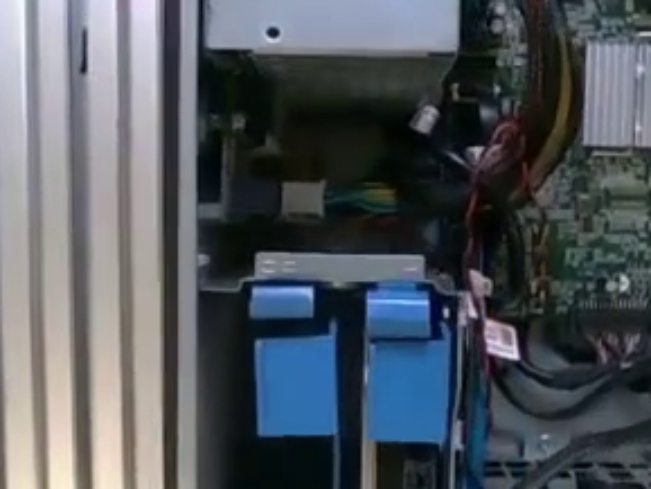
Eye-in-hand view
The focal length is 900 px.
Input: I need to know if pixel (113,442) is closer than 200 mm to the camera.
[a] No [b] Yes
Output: [a] No
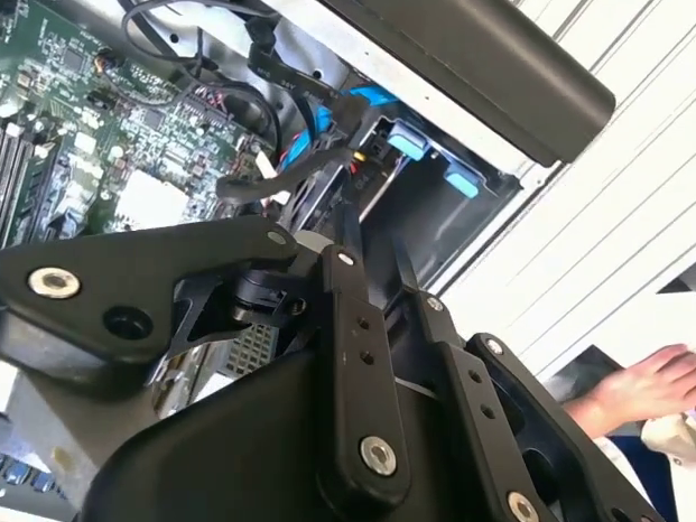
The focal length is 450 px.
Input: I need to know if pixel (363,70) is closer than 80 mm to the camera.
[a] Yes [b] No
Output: [b] No
